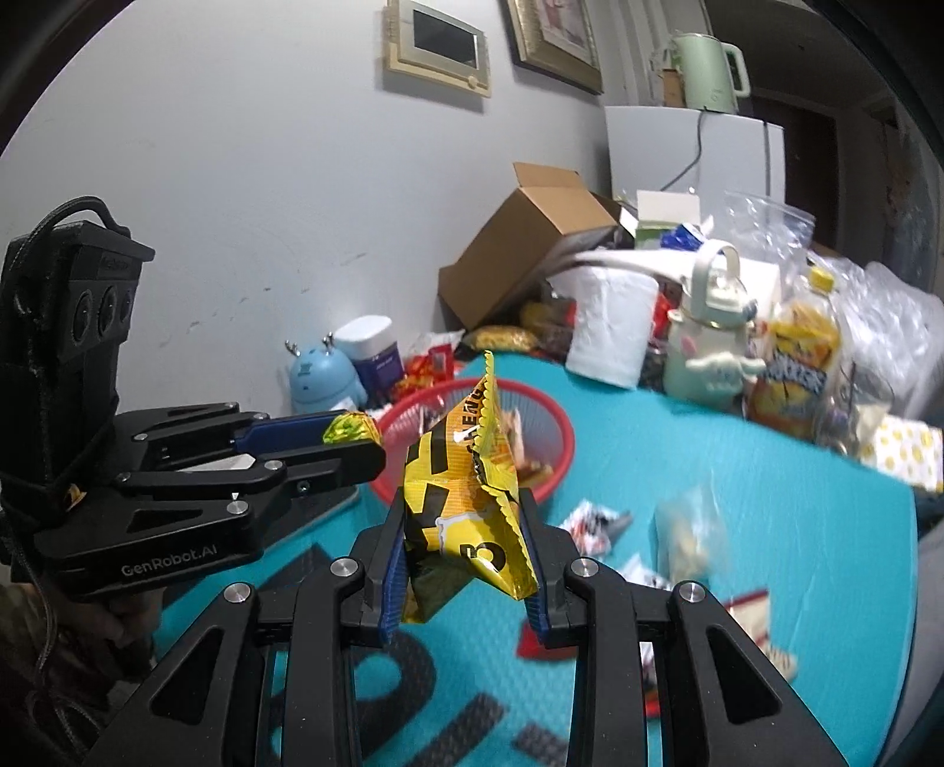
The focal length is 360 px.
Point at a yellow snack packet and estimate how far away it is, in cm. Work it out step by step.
Position in the image: (460, 480)
Edge pixels: (404, 496), (515, 475)
Size in the image = sqrt((515 - 404)**2 + (496 - 475)**2) = 113 px
True size ~ 3.3 cm
Distance from the camera = focal length * true size / size in the image = 360 * 3.3 / 113 = 10.5 cm
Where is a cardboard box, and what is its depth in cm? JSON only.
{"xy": [548, 216], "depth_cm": 39.6}
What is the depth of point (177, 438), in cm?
12.5
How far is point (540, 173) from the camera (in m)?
0.433
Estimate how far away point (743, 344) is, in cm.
29.5
